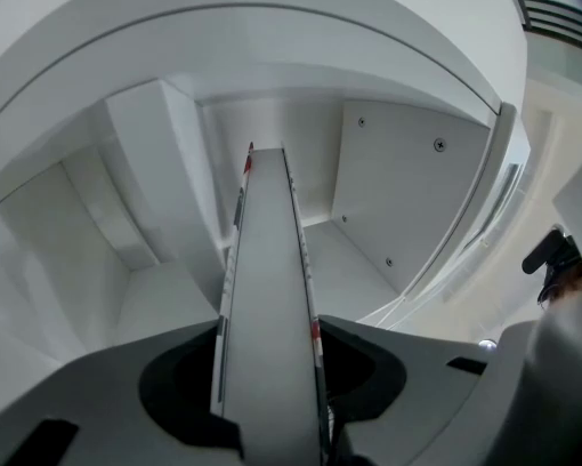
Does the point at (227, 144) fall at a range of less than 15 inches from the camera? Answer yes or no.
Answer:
yes
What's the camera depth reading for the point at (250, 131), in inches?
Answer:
about 9.6 inches
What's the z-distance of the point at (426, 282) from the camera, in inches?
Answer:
about 8.9 inches
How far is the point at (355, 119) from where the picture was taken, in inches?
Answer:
about 9.7 inches
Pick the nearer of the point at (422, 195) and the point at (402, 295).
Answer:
the point at (422, 195)
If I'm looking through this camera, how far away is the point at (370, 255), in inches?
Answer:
about 12.2 inches
